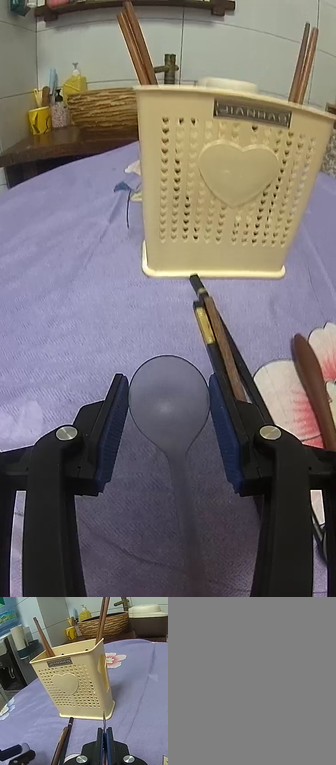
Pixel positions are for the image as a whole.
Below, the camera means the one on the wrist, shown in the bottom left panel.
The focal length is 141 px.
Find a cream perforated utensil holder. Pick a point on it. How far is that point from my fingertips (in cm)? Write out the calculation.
Where the fingertips would meet: pixel (105, 734), depth ≈ 12.9 cm
Cream perforated utensil holder: pixel (77, 683), depth ≈ 24.9 cm
Forward = object depth - fingertip depth = 24.9 - 12.9 = 12.0 cm
Right of the fingertips ≈ -5.0 cm
Down from the fingertips ≈ -5.9 cm
Distance = sqrt(forward^2 + right^2 + down^2) = sqrt(12.0^2 + (-5.0)^2 + (-5.9)^2) = 14.3 cm
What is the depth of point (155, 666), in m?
0.419
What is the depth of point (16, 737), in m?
0.304
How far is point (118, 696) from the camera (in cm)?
34.7
